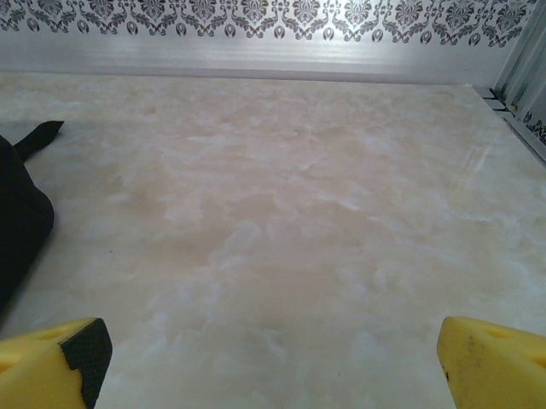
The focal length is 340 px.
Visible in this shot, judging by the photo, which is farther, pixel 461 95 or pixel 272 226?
pixel 461 95

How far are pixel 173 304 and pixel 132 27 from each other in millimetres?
363

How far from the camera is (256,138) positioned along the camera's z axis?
315 mm

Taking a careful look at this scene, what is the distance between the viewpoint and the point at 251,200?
10.06 inches

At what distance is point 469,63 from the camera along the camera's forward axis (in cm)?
42.5

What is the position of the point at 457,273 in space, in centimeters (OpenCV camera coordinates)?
(11.8, 4.2, 21.3)

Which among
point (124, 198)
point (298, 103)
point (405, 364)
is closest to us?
point (405, 364)

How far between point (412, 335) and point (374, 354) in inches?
1.02

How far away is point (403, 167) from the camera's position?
290 millimetres

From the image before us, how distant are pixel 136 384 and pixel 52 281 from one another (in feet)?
0.288

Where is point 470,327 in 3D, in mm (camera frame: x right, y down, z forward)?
(48, 29, 81)

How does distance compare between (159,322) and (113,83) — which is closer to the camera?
(159,322)

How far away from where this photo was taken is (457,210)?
25.4 cm

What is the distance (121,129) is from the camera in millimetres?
321

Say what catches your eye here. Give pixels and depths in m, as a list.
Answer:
- bag [20, 221]: 0.201 m

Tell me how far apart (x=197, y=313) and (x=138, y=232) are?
0.078m

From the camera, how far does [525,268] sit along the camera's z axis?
21.7cm

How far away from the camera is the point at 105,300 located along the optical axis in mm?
193
